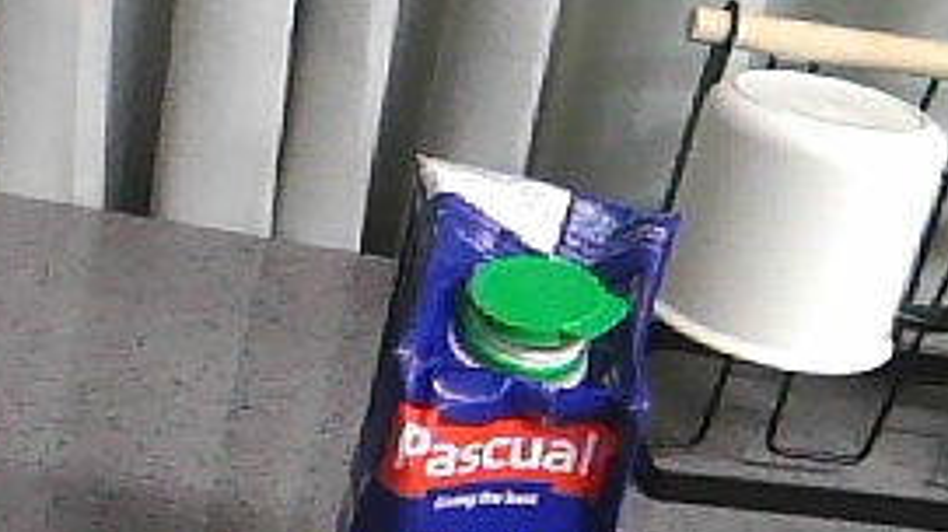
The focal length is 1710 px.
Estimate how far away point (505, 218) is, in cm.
40.1
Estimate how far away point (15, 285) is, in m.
0.736
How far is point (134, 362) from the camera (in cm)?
69.9
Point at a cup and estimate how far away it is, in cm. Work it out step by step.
Position in the image: (813, 176)
Endpoints: (814, 372), (884, 91)
Span in pixels = sqrt((884 - 814)**2 + (372 - 91)**2) = 290 px
Real span ~ 10.8 cm
Distance = focal length * real span / span in pixels = 1710 * 10.8 / 290 = 63.7 cm
